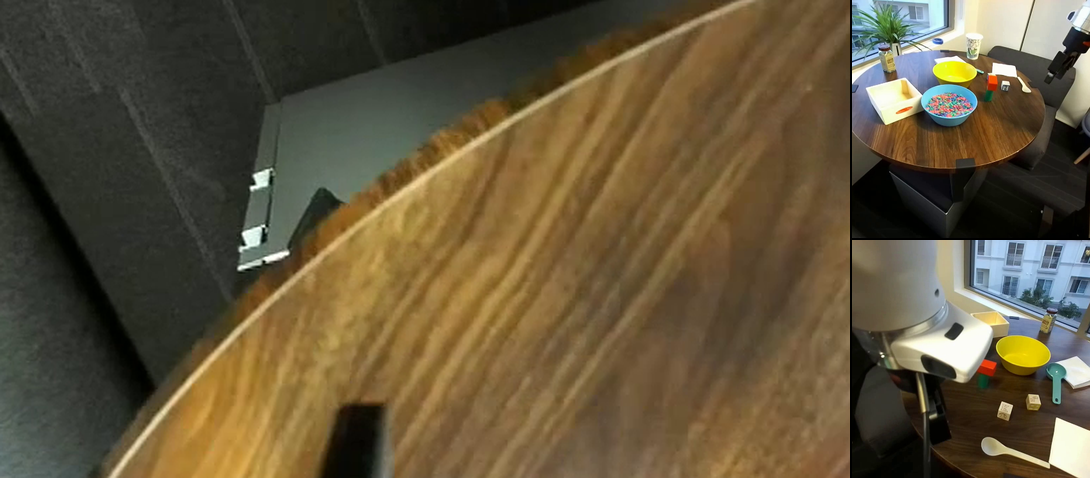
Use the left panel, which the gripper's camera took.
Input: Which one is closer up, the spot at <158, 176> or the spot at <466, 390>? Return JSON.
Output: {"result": "spot at <466, 390>"}
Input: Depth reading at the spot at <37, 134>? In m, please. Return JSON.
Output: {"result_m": 1.289}
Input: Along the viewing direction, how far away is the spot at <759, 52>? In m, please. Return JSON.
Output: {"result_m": 0.262}
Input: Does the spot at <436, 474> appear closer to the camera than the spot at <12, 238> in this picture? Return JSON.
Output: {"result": true}
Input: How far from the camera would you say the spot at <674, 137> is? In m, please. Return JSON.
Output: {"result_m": 0.267}
